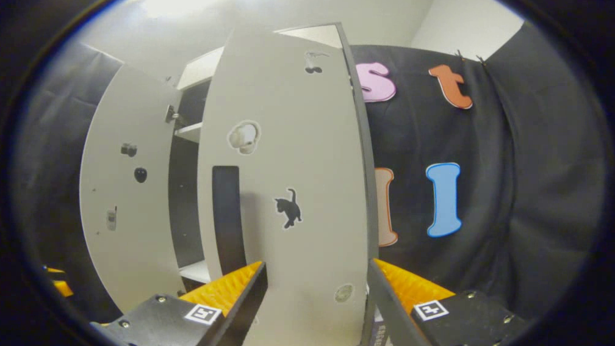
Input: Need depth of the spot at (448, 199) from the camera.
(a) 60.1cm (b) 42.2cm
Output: (a) 60.1cm
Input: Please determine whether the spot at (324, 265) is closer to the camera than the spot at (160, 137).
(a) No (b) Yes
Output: (b) Yes
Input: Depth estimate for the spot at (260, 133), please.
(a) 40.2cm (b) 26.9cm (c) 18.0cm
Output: (b) 26.9cm
